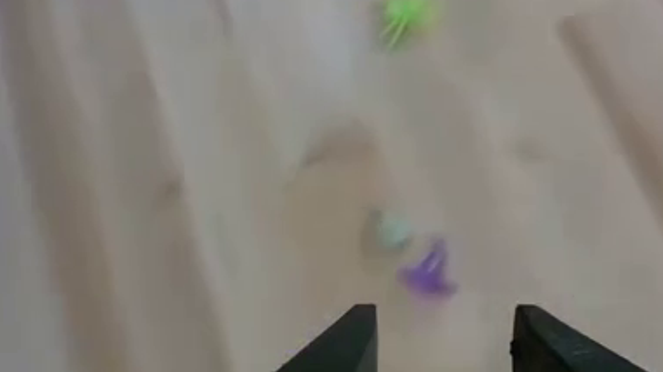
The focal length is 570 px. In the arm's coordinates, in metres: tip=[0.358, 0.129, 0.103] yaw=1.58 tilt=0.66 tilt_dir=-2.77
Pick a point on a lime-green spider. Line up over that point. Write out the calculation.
Lime-green spider: pixel (409, 2)
Going straight down, the gripper lands at: (510, 363)
Offset right in the picture ~ -0.037 m
Offset up in the picture ~ 0.157 m
Picture right, in the arm's axes = (cos(yaw), sin(yaw)) = (cos(1.58), sin(1.58)) = (-0.009, 1.000)
Picture up, in the arm's axes = (-sin(yaw), cos(yaw)) = (-1.000, -0.009)
Move = offset right * picture right + offset up * picture up = -0.037 * (-0.009, 1.000) + 0.157 * (-1.000, -0.009) = (-0.157, -0.038) m
Target = tip + move = (0.358, 0.129) + (-0.157, -0.038) = (0.201, 0.091) m
Distance to move = sqrt((-0.157)**2 + (-0.038)**2) = 0.162 m
Already lined up (within 0.02 m)? 0.162 >= 0.02, so no
